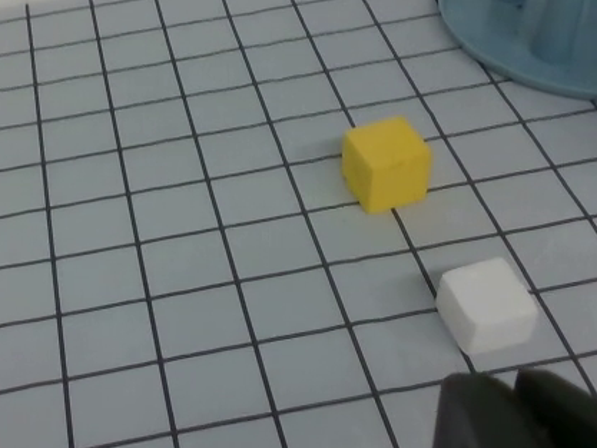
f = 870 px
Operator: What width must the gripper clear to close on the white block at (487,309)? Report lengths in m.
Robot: 0.041 m.
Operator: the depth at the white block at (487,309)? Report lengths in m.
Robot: 0.411 m.
